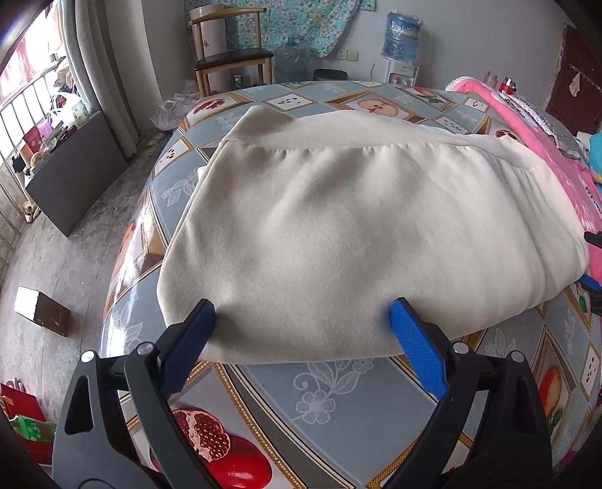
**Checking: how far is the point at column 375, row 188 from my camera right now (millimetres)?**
roughly 160 millimetres

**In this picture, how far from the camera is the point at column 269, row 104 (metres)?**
roughly 0.323 metres

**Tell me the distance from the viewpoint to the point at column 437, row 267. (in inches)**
roughly 4.9 inches

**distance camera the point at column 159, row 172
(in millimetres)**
roughly 239 millimetres

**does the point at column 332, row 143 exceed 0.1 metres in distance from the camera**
yes

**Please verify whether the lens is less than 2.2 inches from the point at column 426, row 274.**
no

